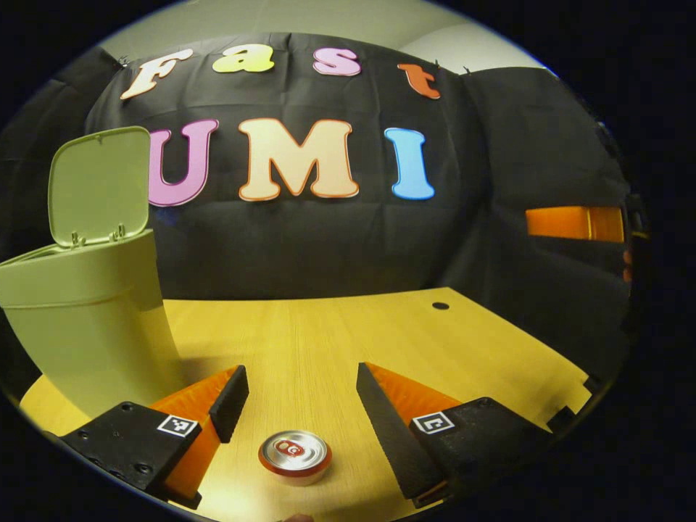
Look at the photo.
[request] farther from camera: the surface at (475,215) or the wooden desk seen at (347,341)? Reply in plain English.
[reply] Of the pair the surface at (475,215) and the wooden desk seen at (347,341), the one farther out is the surface at (475,215).
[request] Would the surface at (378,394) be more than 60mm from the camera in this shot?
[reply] Yes.
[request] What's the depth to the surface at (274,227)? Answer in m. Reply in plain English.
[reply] The z-distance from the camera to the surface at (274,227) is 0.649m.
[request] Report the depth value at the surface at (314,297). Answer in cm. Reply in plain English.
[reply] The surface at (314,297) lies at roughly 75.8cm from the camera.
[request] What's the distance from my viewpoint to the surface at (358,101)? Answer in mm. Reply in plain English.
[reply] In camera coordinates, the surface at (358,101) has a depth of 606mm.
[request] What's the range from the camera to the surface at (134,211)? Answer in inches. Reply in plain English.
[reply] The surface at (134,211) has a depth from the camera of 9.1in.
